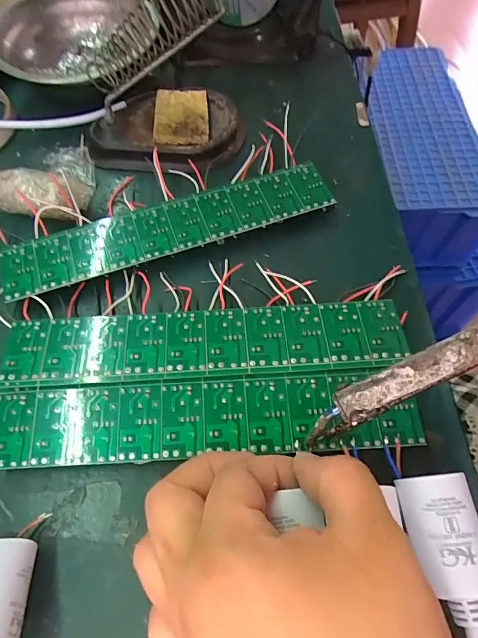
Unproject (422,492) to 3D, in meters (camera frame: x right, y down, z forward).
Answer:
(0.073, 0.069, 0.160)

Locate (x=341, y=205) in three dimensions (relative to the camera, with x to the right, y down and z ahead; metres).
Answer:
(0.067, -0.074, 0.261)

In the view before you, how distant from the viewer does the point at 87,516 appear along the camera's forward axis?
180mm

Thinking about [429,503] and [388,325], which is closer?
[429,503]

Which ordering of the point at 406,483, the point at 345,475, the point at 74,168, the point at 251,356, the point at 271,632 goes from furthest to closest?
the point at 74,168 → the point at 251,356 → the point at 406,483 → the point at 345,475 → the point at 271,632

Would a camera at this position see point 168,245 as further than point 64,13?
No

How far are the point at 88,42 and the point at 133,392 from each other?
0.324 metres

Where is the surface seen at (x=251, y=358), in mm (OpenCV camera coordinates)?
(6, 20, 195)

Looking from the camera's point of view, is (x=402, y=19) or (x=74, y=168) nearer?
(x=74, y=168)

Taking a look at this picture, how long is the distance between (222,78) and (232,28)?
0.036m

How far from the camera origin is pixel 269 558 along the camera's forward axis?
0.114 m

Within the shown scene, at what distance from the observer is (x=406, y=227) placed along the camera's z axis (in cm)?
71.8

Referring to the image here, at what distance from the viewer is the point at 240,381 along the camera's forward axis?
0.194 metres

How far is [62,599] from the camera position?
165 millimetres

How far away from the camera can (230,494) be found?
0.445ft

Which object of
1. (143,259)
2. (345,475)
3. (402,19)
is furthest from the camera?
(402,19)

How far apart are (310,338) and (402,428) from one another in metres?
0.059

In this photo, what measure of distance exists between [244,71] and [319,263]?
0.203 m

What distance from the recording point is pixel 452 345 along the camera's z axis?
0.504 ft

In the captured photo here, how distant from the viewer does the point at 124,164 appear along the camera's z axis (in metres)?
0.279

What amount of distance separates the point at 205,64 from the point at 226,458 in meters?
0.320

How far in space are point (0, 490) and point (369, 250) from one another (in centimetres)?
23.8

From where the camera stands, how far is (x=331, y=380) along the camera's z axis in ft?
0.638
